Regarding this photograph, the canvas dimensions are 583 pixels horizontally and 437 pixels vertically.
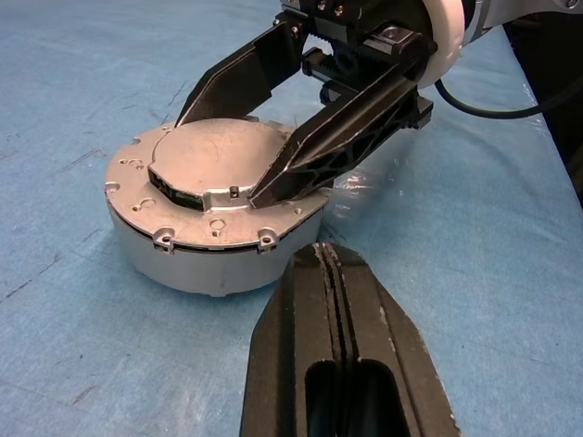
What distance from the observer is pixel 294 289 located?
0.240ft

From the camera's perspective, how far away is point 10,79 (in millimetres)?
278

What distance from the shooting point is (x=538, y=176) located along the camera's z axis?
0.238 meters

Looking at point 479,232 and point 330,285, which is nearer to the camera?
point 330,285

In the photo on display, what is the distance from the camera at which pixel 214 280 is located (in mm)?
136

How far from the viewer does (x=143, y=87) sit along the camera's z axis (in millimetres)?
283

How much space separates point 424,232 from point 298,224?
89 millimetres

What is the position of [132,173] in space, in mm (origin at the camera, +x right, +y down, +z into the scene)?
(-65, -18, 149)

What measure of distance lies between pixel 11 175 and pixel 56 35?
21.3 cm

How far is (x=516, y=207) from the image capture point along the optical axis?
0.702 ft

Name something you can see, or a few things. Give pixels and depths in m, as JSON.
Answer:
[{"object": "motor housing", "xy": [209, 260], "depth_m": 0.129}]

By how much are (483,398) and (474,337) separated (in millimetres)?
25

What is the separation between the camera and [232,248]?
0.420 ft

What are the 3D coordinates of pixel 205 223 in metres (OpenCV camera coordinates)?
(-0.031, 0.002, 0.131)

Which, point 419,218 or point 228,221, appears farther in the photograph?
point 419,218

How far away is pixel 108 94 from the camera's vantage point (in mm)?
272

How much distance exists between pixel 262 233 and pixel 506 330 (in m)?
0.113

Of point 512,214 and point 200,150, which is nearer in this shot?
point 200,150
